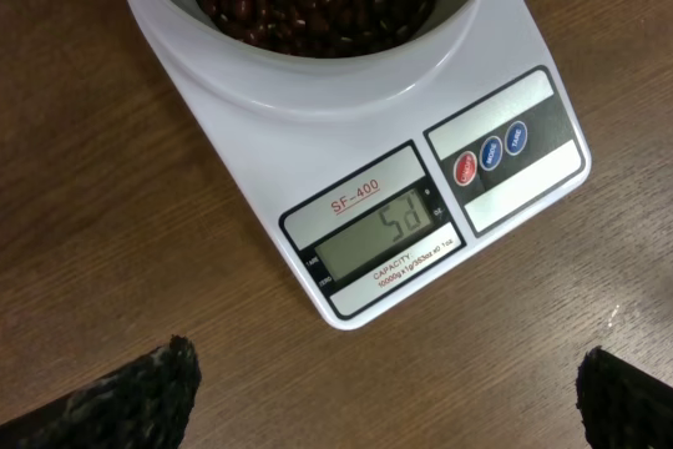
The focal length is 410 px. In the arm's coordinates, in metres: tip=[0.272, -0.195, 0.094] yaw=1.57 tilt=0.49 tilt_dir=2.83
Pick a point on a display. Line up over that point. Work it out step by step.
Display: at (384, 231)
Going straight down, the gripper lands at: (363, 302)
Gap right in the image ≈ 0.009 m
Gap up in the image ≈ 0.032 m
Image right, in the arm's axes = (cos(yaw), sin(yaw)) = (cos(1.57), sin(1.57)) = (0.001, 1.000)
Image up, in the arm's axes = (-sin(yaw), cos(yaw)) = (-1.000, 0.001)
Move = gap right · image right + gap up · image up = 0.009 · (0.001, 1.000) + 0.032 · (-1.000, 0.001) = (-0.032, 0.009) m
New position = tip + move = (0.272, -0.195) + (-0.032, 0.009) = (0.240, -0.186) m
Distance to move = √((-0.032)² + 0.009²) = 0.033 m
Lined up to begin with (within 0.02 m)? 0.033 ≥ 0.02, so no
